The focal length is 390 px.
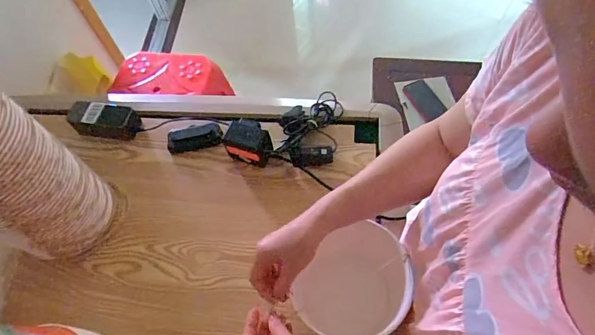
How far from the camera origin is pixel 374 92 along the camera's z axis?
1.284 meters

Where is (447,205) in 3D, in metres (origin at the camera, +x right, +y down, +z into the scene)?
(0.148, 0.037, 0.388)

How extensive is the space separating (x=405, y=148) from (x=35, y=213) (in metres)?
0.522

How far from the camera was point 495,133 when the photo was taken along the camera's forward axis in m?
0.345

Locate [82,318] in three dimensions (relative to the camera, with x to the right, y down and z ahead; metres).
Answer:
(-0.341, 0.239, 0.626)

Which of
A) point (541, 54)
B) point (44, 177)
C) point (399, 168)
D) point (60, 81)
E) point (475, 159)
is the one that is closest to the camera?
point (541, 54)

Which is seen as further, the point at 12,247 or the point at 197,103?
the point at 197,103

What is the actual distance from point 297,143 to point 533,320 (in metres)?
0.535

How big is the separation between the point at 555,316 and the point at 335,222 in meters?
0.278

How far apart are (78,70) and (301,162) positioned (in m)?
0.885

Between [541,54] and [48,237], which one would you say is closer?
[541,54]

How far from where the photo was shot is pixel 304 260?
1.650 feet

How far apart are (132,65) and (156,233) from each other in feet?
2.214

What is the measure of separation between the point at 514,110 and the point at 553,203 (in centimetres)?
8.7

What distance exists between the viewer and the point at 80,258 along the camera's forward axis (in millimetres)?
686

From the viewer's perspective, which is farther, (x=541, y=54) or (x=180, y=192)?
(x=180, y=192)

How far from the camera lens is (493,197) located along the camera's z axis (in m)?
0.332

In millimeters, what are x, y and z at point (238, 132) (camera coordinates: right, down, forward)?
(-109, -64, 728)

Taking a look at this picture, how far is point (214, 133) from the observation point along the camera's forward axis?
0.788m

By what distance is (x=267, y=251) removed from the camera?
1.608 feet

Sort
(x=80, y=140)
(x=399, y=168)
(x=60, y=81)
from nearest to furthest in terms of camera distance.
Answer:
(x=399, y=168), (x=80, y=140), (x=60, y=81)

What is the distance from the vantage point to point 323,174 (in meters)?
0.744

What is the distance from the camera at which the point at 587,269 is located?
0.241m
